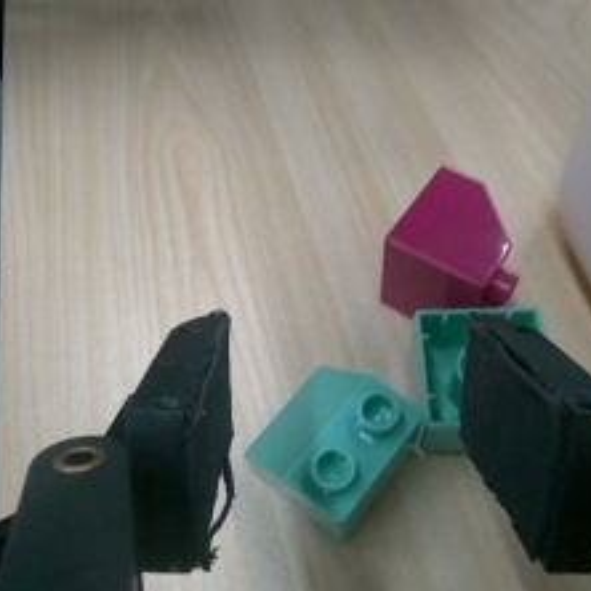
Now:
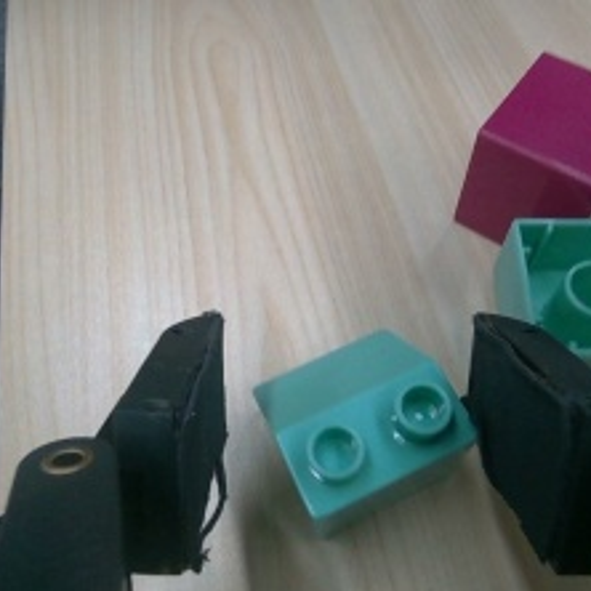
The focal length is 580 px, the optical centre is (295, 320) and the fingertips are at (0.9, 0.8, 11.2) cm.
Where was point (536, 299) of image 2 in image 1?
[442, 372]
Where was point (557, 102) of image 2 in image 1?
[450, 210]
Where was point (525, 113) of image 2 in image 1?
[424, 220]
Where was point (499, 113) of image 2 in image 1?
[403, 220]
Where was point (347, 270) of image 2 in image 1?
[289, 349]
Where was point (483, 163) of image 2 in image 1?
[392, 262]
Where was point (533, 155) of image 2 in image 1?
[428, 258]
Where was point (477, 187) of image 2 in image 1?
[393, 279]
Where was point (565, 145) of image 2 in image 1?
[455, 248]
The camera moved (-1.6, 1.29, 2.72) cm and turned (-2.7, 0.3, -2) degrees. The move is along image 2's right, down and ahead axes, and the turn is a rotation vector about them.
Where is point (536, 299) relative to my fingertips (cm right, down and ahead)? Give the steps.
Match in image 1: (442, 372)
Lens distortion: small
With the camera's turn undone = (442, 372) rotated by (2.7, -0.3, 2) degrees = (437, 350)
Disparity in x = 437 - 536 = -99 px
Pixels from centre = 437 - 295 = 142 px
Depth = (focal length * move right - pixels from centre * move ahead) / disparity = (580 * (-1.6) - 142 * 2.72) / (-99) = (-928 - 386.24) / (-99) = -1314.24 / (-99) = 13.3 cm
Right of the camera = (x - centre x) * depth / focal length = (536 - 295) * 13.3 / 580 = 5.5 cm
Down from the camera = (y - centre y) * depth / focal length = (299 - 320) * 13.3 / 580 = -0.5 cm
Offset = (right, down, depth) - fingertips = (5.5, -0.5, 13.3) - (0.9, 0.8, 11.2) = (4.6, -1.3, 2.1) cm
Would closing now pinch that exact spot? no
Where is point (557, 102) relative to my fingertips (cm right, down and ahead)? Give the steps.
Match in image 1: (450, 210)
Lens distortion: small
With the camera's turn undone = (450, 210) rotated by (2.7, -0.3, 2) degrees = (453, 187)
Disparity in x = 453 - 557 = -104 px
Pixels from centre = 453 - 295 = 158 px
Depth = (focal length * move right - pixels from centre * move ahead) / disparity = (580 * (-1.6) - 158 * 2.72) / (-104) = (-928 - 429.76) / (-104) = -1357.76 / (-104) = 13.1 cm
Right of the camera = (x - centre x) * depth / focal length = (557 - 295) * 13.1 / 580 = 5.9 cm
Down from the camera = (y - centre y) * depth / focal length = (102 - 320) * 13.1 / 580 = -4.9 cm
Offset = (right, down, depth) - fingertips = (5.9, -4.9, 13.1) - (0.9, 0.8, 11.2) = (5.0, -5.7, 1.9) cm
Would closing now pinch that exact spot? no
